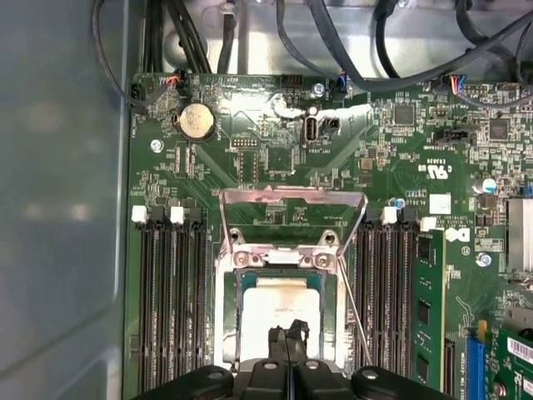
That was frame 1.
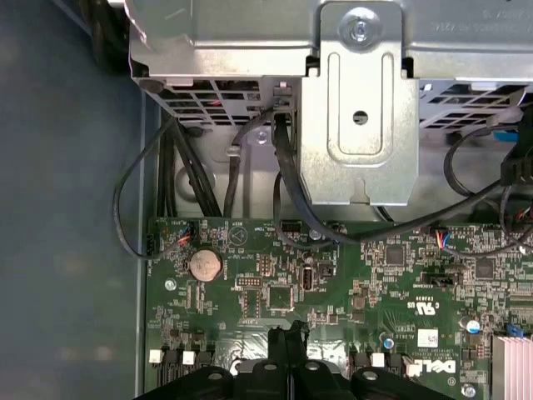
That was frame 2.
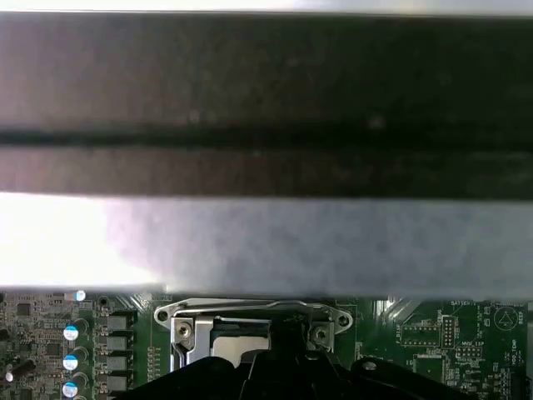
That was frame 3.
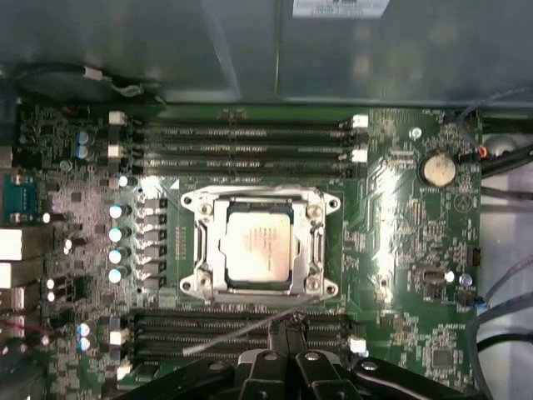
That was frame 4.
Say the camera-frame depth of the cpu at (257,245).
0.208 meters or so.
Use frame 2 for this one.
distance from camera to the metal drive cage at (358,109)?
Close to 0.135 meters.
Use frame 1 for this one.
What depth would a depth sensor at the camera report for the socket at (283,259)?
0.189 meters.
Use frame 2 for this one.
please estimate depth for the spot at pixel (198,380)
Depth: 0.096 meters.
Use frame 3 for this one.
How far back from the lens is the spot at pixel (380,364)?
Looks like 0.106 meters.
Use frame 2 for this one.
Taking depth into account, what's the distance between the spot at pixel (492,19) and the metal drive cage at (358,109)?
Roughly 0.066 meters.
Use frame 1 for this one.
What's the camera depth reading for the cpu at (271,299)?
Its depth is about 0.185 meters.
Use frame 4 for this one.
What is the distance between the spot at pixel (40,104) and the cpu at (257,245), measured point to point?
I get 0.173 meters.
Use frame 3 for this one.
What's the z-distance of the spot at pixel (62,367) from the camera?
Looks like 0.174 meters.
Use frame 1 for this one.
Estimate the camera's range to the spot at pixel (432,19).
Roughly 0.213 meters from the viewpoint.
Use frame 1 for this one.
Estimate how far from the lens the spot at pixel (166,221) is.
About 0.182 meters from the camera.
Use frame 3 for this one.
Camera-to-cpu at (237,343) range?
Roughly 0.164 meters.
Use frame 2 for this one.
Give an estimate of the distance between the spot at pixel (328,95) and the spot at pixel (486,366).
Close to 0.206 meters.
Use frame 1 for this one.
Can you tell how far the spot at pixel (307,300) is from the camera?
The camera is 0.186 meters from the spot at pixel (307,300).
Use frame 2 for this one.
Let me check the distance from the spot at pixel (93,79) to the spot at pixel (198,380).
About 0.141 meters.
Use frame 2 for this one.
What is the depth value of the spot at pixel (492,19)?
0.134 meters or so.
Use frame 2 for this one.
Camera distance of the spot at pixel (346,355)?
0.214 meters.
